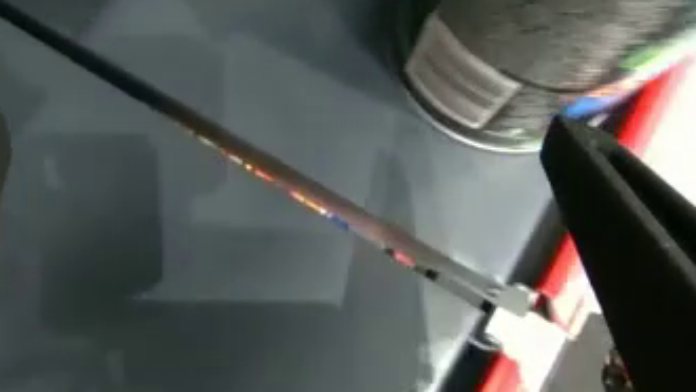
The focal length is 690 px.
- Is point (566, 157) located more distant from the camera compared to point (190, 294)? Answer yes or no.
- no
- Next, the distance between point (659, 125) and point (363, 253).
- Best guess: 3.6 inches.
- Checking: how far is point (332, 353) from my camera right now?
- Around 7.3 inches.
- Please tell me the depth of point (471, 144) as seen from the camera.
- Roughly 7.8 inches.
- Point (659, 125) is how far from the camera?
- Around 8.4 inches.
